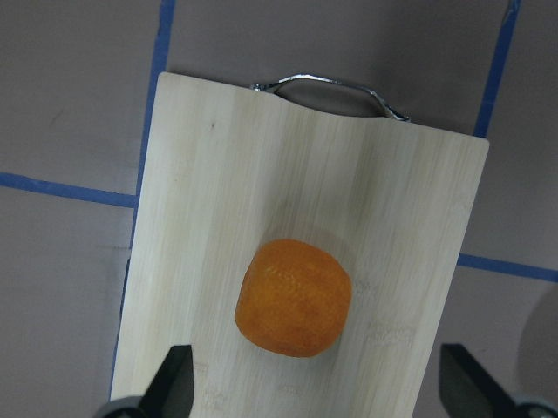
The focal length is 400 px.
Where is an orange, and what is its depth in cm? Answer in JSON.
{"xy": [293, 302], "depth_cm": 20.7}
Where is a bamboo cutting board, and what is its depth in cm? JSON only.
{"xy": [248, 169], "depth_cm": 25.2}
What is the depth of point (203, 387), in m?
0.279
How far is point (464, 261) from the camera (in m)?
0.284
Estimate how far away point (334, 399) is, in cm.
28.7
